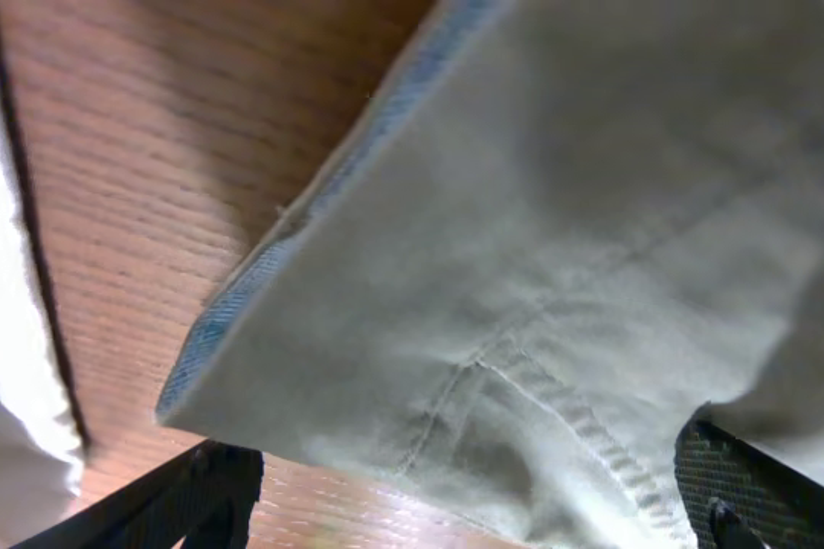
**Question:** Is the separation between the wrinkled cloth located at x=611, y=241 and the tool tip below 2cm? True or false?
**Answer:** False.

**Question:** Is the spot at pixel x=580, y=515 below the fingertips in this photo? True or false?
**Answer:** True.

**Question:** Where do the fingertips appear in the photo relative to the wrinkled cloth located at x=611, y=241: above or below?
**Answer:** Below.

